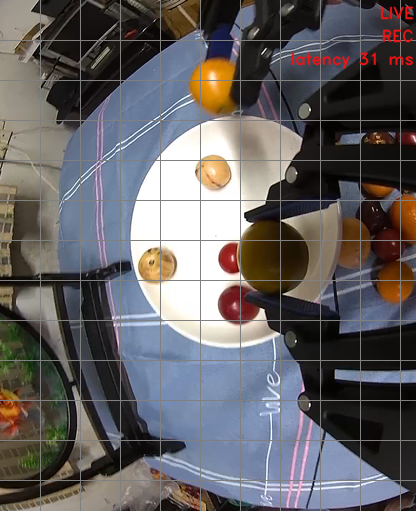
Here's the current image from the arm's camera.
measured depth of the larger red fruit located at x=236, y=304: 20 cm
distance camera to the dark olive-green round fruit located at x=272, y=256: 10 cm
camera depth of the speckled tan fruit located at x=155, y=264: 26 cm
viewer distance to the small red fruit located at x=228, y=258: 21 cm
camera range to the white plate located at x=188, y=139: 25 cm
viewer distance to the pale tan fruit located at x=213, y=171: 23 cm
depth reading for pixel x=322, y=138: 7 cm
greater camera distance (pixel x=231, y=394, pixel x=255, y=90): Pixel x=231, y=394
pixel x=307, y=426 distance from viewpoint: 18 cm
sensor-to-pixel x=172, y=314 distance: 25 cm
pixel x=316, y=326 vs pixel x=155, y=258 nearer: Pixel x=316, y=326
